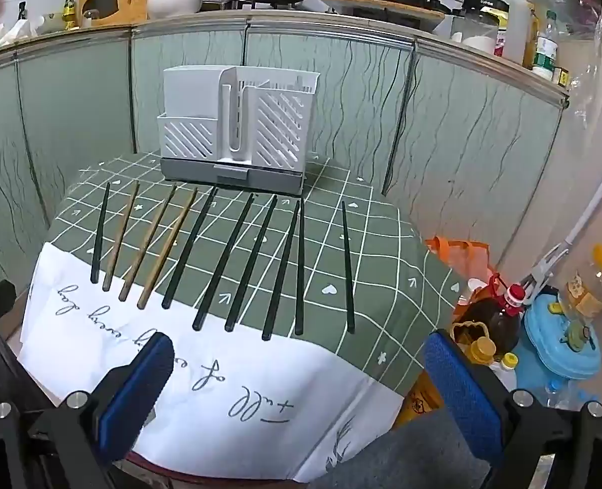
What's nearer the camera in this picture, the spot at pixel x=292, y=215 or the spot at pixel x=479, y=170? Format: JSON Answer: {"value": "spot at pixel x=292, y=215"}
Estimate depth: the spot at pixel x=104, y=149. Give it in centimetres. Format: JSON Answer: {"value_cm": 87.1}
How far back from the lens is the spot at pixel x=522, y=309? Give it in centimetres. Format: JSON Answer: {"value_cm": 54.9}
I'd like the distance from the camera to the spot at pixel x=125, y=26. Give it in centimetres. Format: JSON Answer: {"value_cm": 72.0}
